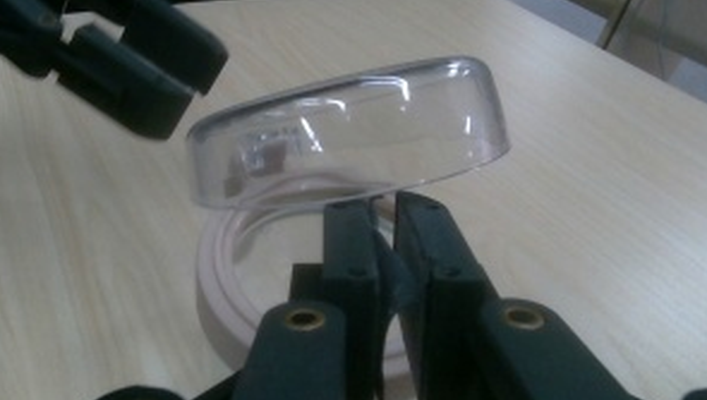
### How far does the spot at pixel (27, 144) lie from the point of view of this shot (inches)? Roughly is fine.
12 inches

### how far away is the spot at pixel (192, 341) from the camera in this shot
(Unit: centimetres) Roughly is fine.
22 centimetres

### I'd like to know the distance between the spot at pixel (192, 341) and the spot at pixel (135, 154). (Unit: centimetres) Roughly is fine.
14 centimetres

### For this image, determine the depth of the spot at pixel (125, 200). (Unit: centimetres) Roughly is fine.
28 centimetres

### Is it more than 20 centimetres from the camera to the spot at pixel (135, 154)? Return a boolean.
true

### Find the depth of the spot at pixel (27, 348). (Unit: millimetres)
203 millimetres

